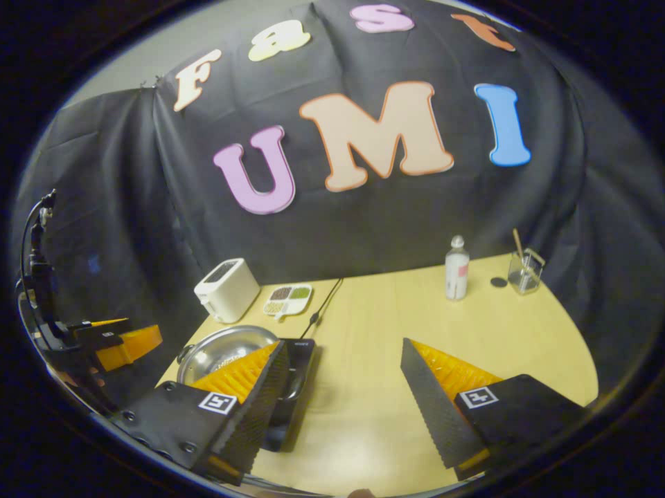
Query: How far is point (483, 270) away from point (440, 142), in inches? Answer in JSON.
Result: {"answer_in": 18.2}
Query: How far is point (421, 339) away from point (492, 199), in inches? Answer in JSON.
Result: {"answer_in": 19.1}
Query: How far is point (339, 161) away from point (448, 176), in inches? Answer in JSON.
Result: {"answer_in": 11.8}
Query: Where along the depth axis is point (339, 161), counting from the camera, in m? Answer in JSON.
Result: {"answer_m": 0.551}
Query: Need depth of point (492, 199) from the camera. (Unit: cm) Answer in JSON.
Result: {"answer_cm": 50.9}
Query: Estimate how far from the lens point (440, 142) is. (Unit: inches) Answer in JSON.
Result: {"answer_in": 18.2}
